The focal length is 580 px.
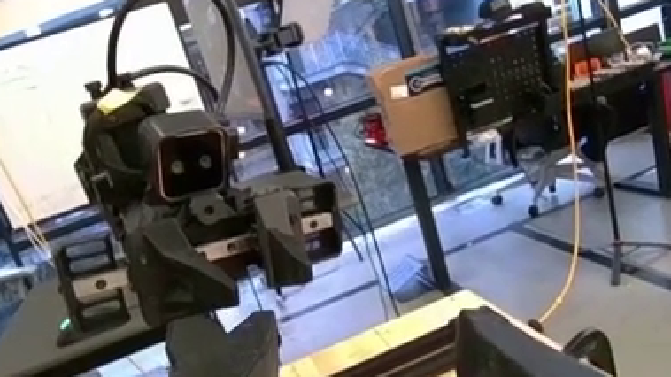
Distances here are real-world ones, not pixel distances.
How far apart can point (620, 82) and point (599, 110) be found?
0.503 ft

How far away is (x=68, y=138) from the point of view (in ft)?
9.763

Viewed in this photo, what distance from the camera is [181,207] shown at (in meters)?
0.369

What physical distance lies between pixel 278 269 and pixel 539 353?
267 millimetres

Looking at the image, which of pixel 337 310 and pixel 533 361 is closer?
pixel 533 361

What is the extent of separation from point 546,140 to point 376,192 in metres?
1.113

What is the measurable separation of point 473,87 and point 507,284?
3.204 feet

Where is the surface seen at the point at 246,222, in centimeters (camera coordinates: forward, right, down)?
(37.7, -5.9, 2.3)

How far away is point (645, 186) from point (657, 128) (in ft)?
1.356

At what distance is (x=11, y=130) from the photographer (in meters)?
2.889

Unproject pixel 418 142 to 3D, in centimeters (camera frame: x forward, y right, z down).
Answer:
(241.6, 34.6, -18.8)

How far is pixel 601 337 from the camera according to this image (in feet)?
2.112

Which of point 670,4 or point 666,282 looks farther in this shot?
point 670,4

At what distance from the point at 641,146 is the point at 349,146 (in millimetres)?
2006

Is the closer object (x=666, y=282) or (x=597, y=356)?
(x=597, y=356)

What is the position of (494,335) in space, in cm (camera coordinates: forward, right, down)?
(9.0, 2.5, 2.3)

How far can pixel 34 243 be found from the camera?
2970mm

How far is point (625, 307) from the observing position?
225.9 centimetres

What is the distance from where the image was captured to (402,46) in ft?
12.304

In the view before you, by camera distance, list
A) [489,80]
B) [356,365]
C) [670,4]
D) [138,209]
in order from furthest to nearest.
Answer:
[670,4]
[489,80]
[356,365]
[138,209]

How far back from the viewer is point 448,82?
2318mm

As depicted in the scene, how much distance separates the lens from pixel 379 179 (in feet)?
11.977

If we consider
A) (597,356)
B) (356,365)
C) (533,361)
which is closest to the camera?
(533,361)
